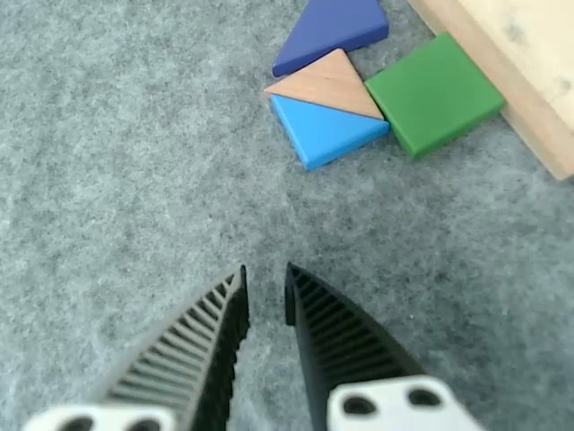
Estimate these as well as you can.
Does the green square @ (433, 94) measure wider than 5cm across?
no
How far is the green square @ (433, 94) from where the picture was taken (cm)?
14.5cm
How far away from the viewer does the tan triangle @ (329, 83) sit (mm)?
154mm
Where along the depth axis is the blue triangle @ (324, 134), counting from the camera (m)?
0.150m
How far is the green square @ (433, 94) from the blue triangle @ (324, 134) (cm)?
4.1cm
